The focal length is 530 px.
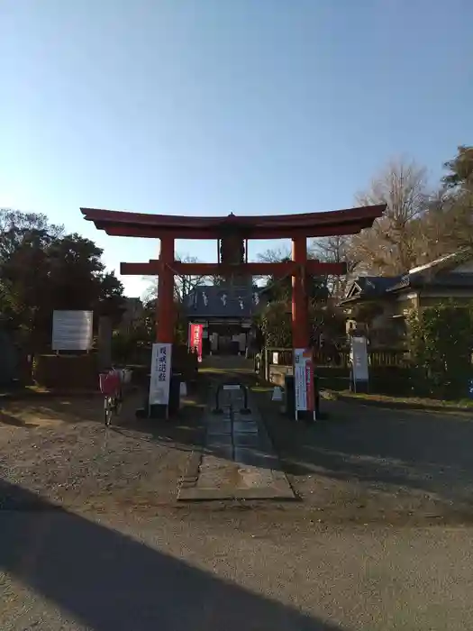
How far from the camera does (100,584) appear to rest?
158 inches

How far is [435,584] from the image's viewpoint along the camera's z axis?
13.1ft

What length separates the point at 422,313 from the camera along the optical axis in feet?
50.0

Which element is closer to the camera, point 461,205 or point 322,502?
point 322,502

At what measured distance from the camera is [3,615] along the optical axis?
362 cm

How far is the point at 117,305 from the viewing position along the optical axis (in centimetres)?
2405

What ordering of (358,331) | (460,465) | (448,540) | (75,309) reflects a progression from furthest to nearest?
(75,309)
(358,331)
(460,465)
(448,540)

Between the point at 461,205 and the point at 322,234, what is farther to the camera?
the point at 461,205

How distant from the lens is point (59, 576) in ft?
13.8

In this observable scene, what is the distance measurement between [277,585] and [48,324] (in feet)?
62.4

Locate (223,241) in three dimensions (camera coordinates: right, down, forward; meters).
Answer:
(-0.30, -1.79, 12.85)

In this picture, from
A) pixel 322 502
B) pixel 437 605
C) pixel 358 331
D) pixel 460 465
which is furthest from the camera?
pixel 358 331

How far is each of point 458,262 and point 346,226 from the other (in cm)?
878

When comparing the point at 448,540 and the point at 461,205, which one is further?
the point at 461,205

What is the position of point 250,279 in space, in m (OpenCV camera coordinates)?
(0.35, -0.88, 13.12)

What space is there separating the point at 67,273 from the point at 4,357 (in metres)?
3.92

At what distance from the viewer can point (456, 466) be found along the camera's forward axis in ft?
25.7

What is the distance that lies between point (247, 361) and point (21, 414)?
75.7 ft

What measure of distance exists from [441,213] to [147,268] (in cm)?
1137

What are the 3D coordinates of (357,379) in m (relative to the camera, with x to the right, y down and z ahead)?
(3.80, 2.00, 16.77)

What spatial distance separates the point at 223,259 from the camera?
507 inches

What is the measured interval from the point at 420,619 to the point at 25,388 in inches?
700

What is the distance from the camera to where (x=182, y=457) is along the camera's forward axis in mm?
8695
